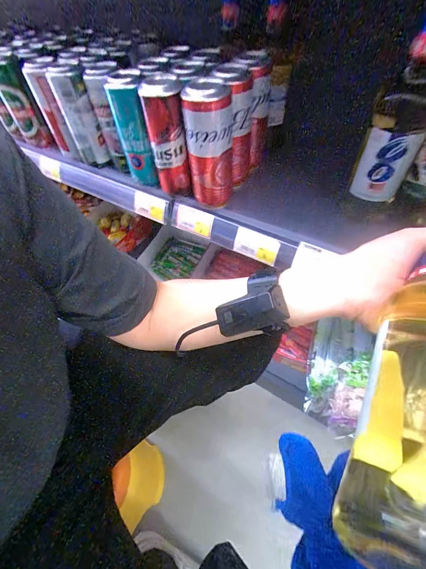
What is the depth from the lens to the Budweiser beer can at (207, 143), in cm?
38.1
